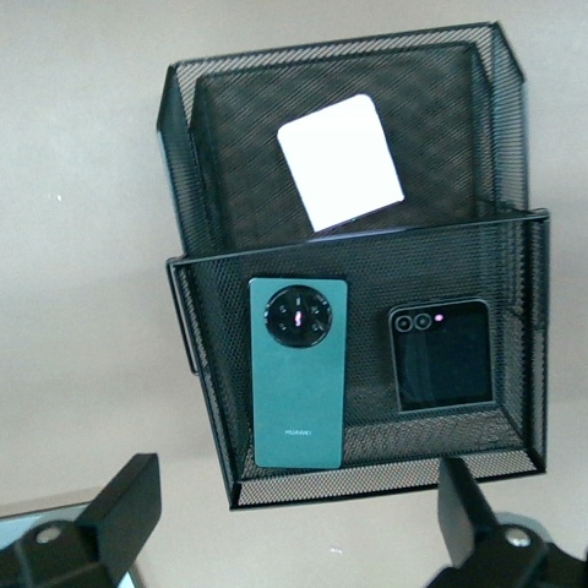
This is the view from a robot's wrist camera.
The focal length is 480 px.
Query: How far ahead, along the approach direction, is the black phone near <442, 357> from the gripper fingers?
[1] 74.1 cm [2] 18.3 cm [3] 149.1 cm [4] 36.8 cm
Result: [2]
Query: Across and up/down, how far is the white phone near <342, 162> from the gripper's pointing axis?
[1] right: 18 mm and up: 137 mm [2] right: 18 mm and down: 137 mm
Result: [1]
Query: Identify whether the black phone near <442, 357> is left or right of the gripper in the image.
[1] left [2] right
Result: [2]
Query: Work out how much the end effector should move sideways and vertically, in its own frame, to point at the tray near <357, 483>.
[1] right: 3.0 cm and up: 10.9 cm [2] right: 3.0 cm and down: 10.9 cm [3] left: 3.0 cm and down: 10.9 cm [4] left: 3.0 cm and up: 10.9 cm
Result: [2]
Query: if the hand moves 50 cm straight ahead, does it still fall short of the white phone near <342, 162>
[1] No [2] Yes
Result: [1]
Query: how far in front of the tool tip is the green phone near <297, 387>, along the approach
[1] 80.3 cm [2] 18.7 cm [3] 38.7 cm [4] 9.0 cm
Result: [2]
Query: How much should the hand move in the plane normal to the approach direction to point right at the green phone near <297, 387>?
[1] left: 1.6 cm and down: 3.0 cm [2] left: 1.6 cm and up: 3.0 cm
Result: [1]
